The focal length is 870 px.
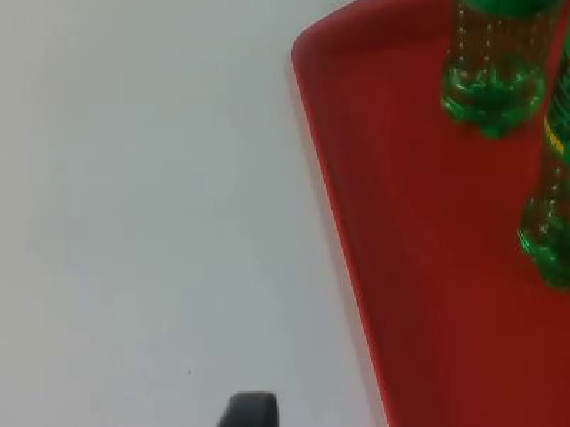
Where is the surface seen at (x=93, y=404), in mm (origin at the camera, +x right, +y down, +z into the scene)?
(-94, 94, 435)

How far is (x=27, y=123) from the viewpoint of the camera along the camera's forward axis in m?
0.565

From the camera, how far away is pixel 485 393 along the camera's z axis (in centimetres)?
42.6

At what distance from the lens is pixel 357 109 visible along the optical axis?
1.829 ft

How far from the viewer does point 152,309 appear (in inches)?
18.47

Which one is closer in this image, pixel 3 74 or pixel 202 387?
pixel 202 387

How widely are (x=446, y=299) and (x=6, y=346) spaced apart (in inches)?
9.08

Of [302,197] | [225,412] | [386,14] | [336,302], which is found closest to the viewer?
[225,412]

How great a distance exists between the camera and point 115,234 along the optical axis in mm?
502

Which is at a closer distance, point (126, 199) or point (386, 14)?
point (126, 199)

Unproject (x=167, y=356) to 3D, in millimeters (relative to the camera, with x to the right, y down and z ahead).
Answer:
(-60, 73, 450)

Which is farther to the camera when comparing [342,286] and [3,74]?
[3,74]

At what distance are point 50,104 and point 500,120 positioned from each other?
0.942ft

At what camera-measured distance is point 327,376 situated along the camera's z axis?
437mm

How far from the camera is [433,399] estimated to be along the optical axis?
42.5 centimetres

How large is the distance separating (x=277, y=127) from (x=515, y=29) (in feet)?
0.518

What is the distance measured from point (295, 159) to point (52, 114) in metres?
0.163

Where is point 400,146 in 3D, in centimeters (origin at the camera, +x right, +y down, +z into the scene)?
(7.1, -4.1, 53.4)

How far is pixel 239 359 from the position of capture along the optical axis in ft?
1.465

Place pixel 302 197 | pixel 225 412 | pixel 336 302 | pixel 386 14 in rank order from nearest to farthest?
1. pixel 225 412
2. pixel 336 302
3. pixel 302 197
4. pixel 386 14

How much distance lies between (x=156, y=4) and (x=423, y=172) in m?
0.247

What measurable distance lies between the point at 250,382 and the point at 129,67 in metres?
0.256

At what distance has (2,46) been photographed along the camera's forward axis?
616mm
